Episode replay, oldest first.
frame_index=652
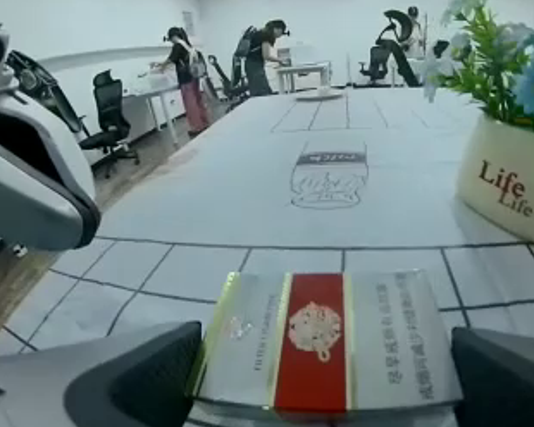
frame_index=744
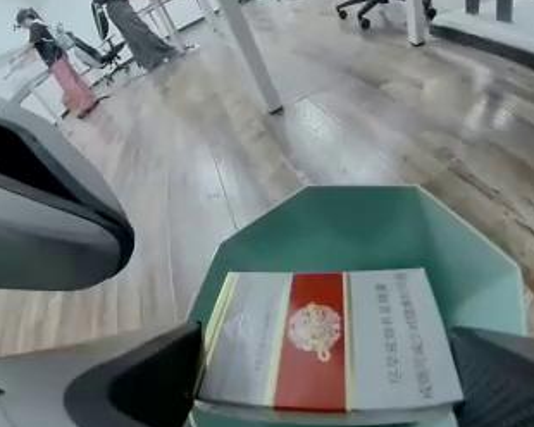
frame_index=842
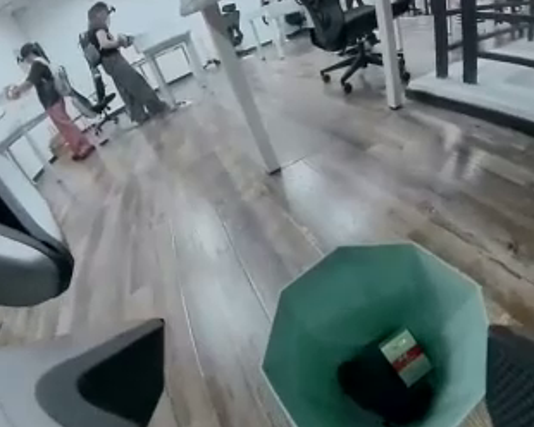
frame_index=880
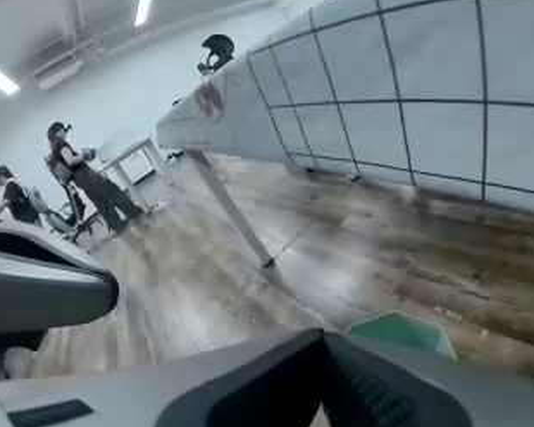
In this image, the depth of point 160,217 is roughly 265 cm.
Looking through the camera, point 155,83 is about 496 cm away.
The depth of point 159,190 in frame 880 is 382 cm.
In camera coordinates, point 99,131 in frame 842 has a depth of 401 cm.
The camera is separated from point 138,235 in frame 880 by 258 cm.
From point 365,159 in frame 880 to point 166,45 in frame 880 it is 614 cm.
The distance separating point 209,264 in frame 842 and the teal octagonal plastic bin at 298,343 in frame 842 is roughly 52 cm.
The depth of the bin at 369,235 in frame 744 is 23 cm.
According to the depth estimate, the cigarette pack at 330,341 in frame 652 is 8 cm from the camera.
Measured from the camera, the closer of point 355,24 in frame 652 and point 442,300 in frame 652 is point 442,300 in frame 652.
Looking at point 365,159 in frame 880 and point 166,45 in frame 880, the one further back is point 166,45 in frame 880.
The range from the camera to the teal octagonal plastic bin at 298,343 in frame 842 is 31 cm.
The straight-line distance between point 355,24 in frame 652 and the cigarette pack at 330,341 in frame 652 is 576 cm.
